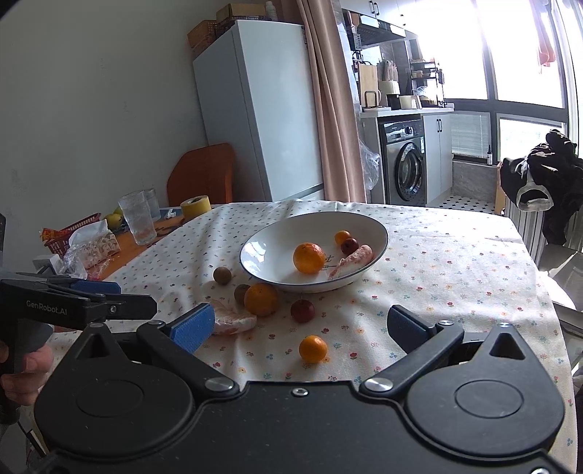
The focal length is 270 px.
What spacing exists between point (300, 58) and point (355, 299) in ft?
4.041

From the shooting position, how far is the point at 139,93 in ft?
3.627

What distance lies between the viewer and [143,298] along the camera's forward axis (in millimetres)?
178

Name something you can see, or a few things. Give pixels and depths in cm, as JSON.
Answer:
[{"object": "counter", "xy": [456, 277], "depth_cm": 29.7}, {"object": "small tangerine", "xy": [312, 349], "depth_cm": 22.7}, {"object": "peeled citrus segment", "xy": [352, 260], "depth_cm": 32.2}, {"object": "wide white bowl", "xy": [270, 248], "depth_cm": 41.9}]

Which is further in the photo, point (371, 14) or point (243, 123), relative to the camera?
point (371, 14)

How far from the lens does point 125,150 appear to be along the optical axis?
3.755 ft

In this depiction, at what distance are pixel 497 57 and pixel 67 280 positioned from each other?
2985 millimetres

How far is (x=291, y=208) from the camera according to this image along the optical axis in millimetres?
593

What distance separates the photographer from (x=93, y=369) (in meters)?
0.051

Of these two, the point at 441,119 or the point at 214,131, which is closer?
the point at 214,131

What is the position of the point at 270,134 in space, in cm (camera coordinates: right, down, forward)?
(-12.4, -45.7, 110.5)

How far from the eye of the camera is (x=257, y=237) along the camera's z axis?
16.63 inches

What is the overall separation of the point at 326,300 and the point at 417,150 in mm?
1911

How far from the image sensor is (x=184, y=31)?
112.7cm

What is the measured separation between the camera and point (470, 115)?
6.869ft

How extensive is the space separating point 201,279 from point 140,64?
1.400 meters

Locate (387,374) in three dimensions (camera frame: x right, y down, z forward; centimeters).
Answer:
(2.2, 3.4, 6.0)

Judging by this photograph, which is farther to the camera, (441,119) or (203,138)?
(441,119)
